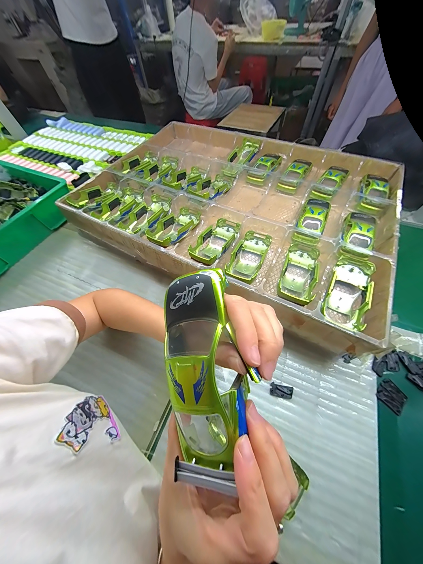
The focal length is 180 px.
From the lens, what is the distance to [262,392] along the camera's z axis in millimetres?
279

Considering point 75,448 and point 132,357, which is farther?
point 132,357

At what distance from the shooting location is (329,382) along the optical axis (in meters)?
0.28

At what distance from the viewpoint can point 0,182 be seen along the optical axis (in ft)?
1.60

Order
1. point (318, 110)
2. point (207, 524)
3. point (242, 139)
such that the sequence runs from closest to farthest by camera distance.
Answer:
point (207, 524), point (242, 139), point (318, 110)

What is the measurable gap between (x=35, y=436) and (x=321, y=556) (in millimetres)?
326

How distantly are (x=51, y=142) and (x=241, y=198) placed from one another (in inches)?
34.55

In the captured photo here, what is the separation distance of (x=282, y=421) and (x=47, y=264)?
58.2cm

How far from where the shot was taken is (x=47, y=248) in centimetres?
46.8

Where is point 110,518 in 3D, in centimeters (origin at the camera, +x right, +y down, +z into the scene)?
(-8.9, 20.8, 15.7)

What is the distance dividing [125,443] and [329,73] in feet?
7.80

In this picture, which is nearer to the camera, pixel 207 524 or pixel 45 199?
pixel 207 524

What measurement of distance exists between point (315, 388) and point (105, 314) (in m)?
0.34

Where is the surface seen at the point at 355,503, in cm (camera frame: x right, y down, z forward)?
(17.3, 26.7, 21.5)

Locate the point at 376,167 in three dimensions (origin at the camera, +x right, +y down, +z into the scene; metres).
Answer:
(0.388, -0.270, 0.421)

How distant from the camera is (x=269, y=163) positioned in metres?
0.45

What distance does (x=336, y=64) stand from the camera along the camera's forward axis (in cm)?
133.9

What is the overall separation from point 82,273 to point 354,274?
0.55 m

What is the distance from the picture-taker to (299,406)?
26.7cm

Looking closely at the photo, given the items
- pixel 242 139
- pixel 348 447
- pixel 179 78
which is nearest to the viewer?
pixel 348 447

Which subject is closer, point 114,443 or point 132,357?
point 114,443

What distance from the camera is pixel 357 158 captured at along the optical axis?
0.43 metres

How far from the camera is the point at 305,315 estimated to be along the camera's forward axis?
0.24 metres
